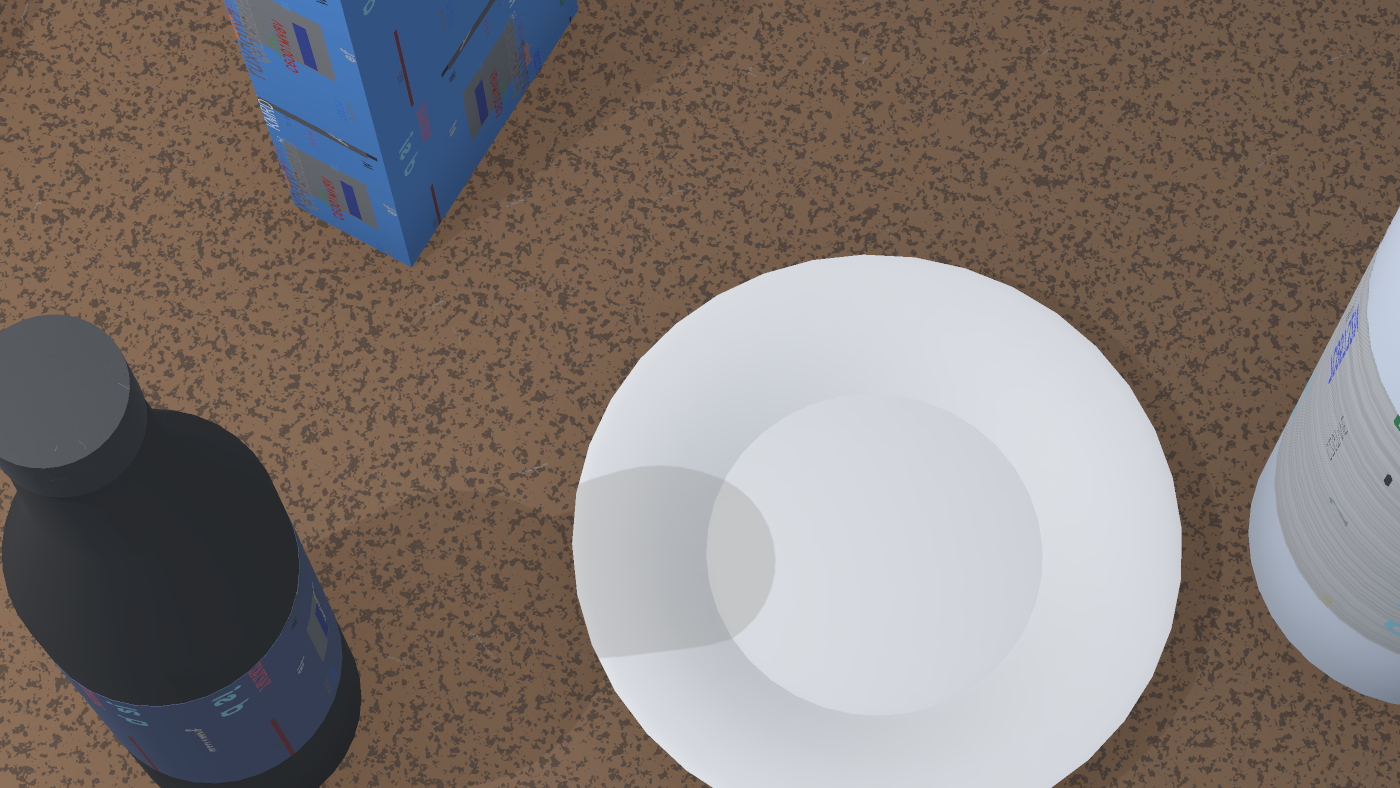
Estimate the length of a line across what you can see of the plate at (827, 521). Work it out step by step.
True size: about 15.4 cm
Edge pixels: (574, 521), (1179, 521)
Size in pixels = 1179 - 574 = 605 px
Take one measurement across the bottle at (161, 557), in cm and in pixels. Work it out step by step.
True size: about 5.9 cm
Edge pixels: (24, 623), (280, 501)
Size in pixels = sqrt((280 - 24)^2 + (623 - 501)^2) = 284 px
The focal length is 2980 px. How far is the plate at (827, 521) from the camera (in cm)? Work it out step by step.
Distance = focal length * true size / size in pixels = 2980 * 15.4 / 605 = 75.9 cm
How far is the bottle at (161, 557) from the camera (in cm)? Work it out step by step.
Distance = focal length * true size / size in pixels = 2980 * 5.9 / 284 = 61.9 cm
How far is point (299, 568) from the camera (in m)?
0.653
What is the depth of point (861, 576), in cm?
76.6
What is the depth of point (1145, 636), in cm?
74.7
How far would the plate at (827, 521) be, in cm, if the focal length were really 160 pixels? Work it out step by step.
Distance = focal length * true size / size in pixels = 160 * 15.4 / 605 = 4.1 cm
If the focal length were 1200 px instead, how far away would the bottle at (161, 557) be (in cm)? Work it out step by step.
Distance = focal length * true size / size in pixels = 1200 * 5.9 / 284 = 24.9 cm
